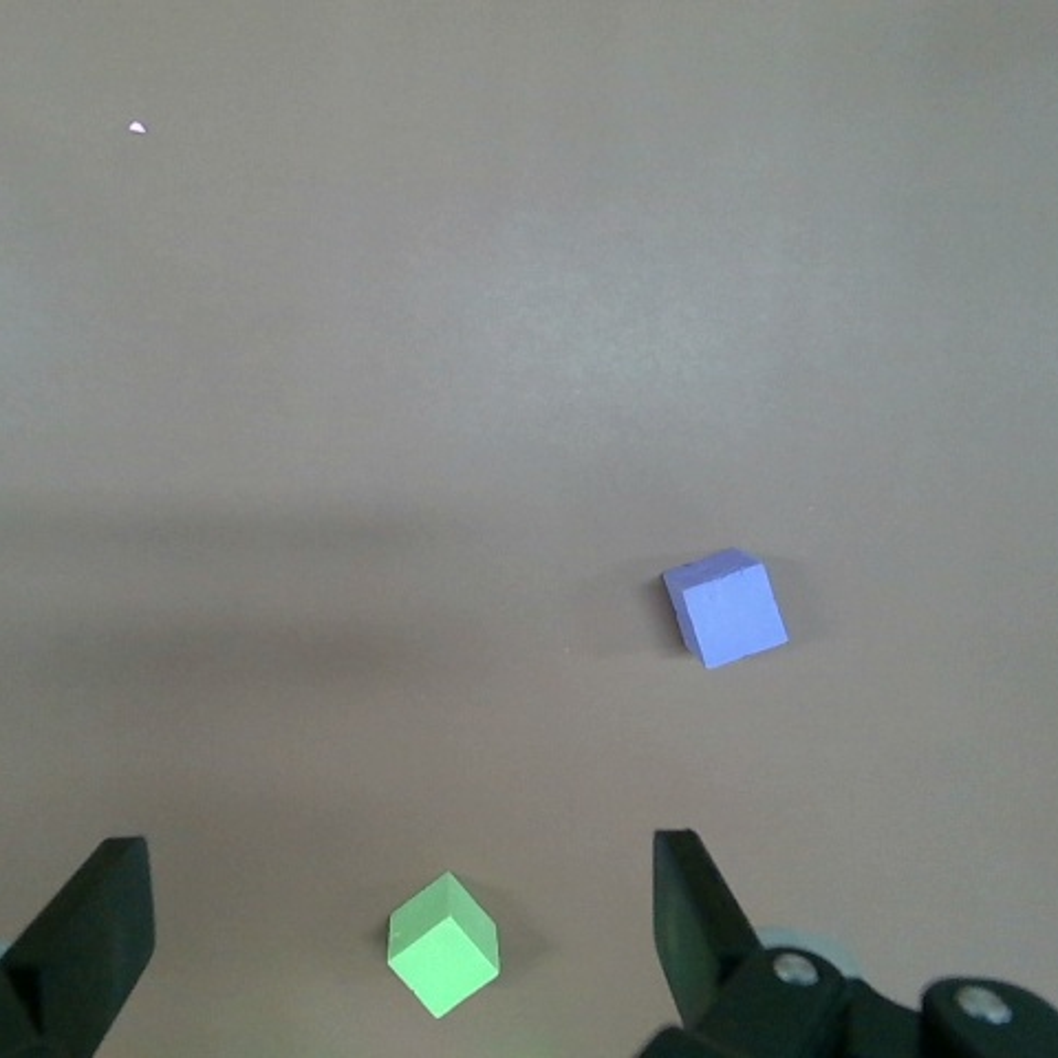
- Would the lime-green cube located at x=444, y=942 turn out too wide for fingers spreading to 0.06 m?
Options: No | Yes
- Yes
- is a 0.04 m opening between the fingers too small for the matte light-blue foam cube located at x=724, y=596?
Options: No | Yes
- Yes
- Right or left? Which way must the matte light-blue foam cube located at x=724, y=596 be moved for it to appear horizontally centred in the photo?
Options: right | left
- left
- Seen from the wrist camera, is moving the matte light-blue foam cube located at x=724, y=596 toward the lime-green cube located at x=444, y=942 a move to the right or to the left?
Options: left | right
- left
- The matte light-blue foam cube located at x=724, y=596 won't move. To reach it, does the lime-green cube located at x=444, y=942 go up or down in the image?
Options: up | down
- up
